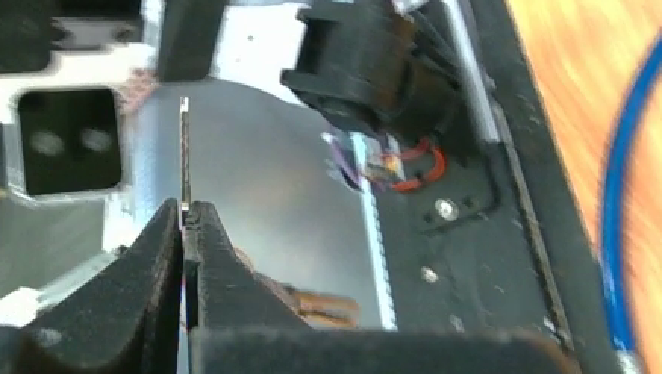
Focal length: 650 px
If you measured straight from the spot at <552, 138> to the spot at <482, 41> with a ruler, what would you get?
10.9 centimeters
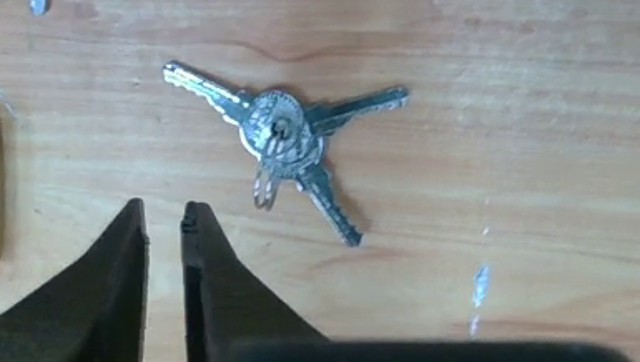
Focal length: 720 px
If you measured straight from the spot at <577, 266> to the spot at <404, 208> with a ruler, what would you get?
5.2 centimeters
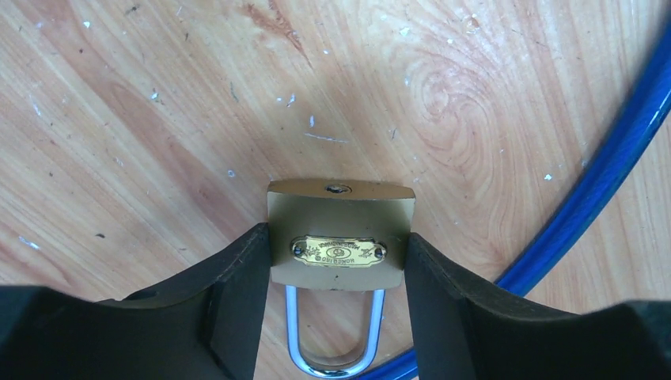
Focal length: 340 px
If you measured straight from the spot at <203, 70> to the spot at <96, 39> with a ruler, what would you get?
3.7 centimeters
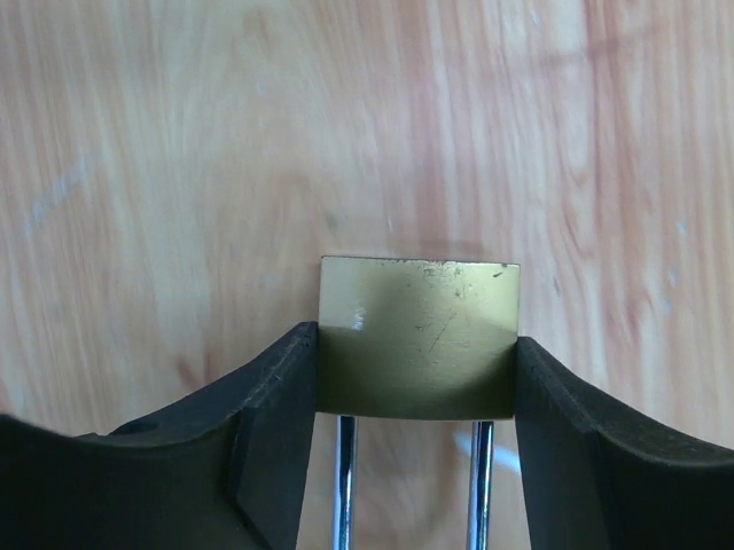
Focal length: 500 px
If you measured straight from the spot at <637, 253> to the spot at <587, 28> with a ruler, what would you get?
7.5 centimeters
